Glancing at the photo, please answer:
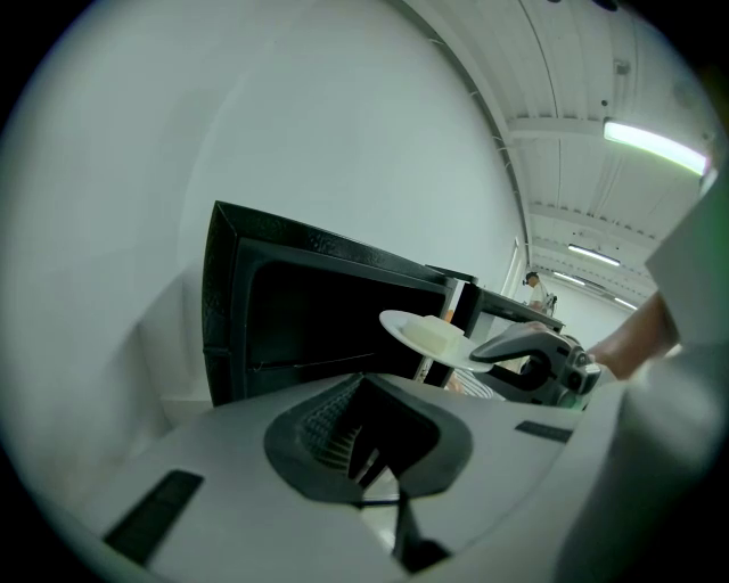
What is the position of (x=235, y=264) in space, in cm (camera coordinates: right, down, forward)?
(-8.8, -1.8, 9.9)

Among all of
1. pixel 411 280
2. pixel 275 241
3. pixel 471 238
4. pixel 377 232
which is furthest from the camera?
pixel 471 238

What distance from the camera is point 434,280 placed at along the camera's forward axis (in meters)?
0.255

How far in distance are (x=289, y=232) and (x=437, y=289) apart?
238 millimetres

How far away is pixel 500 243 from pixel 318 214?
7.922 ft

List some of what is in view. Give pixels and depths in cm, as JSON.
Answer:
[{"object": "plate", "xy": [401, 326], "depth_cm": 19.8}]

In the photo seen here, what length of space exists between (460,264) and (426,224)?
627mm

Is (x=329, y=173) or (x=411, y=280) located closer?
(x=411, y=280)

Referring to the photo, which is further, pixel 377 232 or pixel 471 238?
pixel 471 238

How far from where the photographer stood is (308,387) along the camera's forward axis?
0.084 metres

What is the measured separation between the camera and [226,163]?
33.9 centimetres

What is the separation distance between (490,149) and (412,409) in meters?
2.179

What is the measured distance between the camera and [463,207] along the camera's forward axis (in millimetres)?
1102

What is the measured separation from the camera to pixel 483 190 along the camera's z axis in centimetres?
124.4

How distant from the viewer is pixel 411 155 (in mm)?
707

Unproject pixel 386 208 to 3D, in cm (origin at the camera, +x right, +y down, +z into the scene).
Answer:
(9.8, -36.9, 72.8)

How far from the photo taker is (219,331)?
103 millimetres

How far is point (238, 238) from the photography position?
0.315 ft
